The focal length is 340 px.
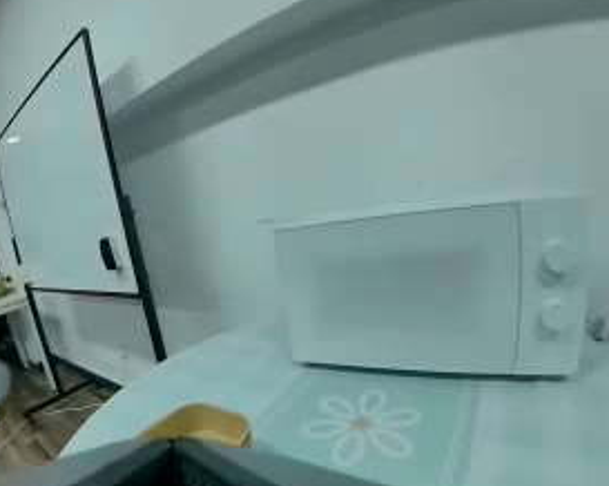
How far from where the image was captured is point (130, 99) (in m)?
1.003

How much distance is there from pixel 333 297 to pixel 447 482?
1.001 feet

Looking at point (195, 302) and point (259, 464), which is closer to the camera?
point (259, 464)

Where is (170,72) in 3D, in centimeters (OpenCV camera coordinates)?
(-36.7, -52.5, 90.9)

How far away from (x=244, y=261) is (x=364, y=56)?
27.47 inches

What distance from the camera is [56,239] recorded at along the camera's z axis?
116.1 cm

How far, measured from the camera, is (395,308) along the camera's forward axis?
20.50 inches

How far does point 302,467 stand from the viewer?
0.086 meters

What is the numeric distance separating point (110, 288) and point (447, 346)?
1026mm

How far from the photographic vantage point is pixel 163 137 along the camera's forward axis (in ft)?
3.827

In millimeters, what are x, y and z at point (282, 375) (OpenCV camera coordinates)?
(-31, 236, 582)

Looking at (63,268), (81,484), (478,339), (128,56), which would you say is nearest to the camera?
(81,484)

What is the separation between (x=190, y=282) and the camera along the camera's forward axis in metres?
1.249

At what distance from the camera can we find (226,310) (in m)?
1.193

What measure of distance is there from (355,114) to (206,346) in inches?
26.98

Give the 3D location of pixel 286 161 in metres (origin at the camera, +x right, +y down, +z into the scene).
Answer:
(-0.046, -0.235, 0.987)

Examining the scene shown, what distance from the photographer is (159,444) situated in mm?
85

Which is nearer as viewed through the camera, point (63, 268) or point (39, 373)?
point (63, 268)

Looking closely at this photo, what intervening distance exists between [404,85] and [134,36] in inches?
33.04

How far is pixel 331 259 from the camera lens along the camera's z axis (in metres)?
0.540

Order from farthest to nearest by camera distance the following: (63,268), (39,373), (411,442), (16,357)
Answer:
1. (16,357)
2. (39,373)
3. (63,268)
4. (411,442)

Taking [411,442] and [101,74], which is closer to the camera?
[411,442]

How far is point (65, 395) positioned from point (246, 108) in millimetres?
2001
